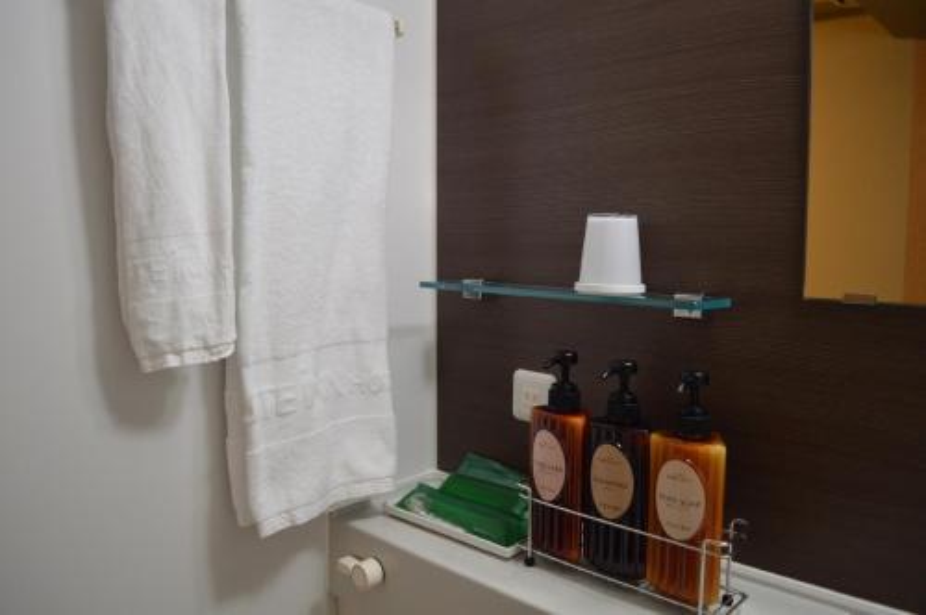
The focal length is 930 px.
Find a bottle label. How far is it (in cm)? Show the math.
Location: (680, 501)
Endpoints: (675, 460), (684, 539)
Size in pixels = √((684 − 675)² + (539 − 460)²) = 80 px
Physical size ≈ 7.4 cm
Depth = focal length × physical size / size in pixels = 930 × 7.4 / 80 = 86.0 cm
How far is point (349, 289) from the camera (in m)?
1.04
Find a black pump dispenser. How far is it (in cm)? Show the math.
Location: (693, 412)
Endpoints: (693, 371), (695, 438)
Size in pixels = √((695 − 693)² + (438 − 371)²) = 67 px
Physical size ≈ 6.2 cm
Depth = focal length × physical size / size in pixels = 930 × 6.2 / 67 = 86.1 cm
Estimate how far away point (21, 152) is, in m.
0.83
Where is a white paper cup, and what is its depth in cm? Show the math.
Location: (612, 256)
Endpoints: (610, 293), (612, 213)
Size in pixels = √((612 − 610)² + (293 − 213)²) = 80 px
Physical size ≈ 8.1 cm
Depth = focal length × physical size / size in pixels = 930 × 8.1 / 80 = 94.2 cm
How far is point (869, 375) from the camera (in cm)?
86.5
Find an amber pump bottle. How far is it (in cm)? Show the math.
Location: (686, 499)
Endpoints: (680, 599), (693, 371)
Size in pixels = √((693 − 680)² + (599 − 371)²) = 228 px
Physical size ≈ 21.2 cm
Depth = focal length × physical size / size in pixels = 930 × 21.2 / 228 = 86.5 cm
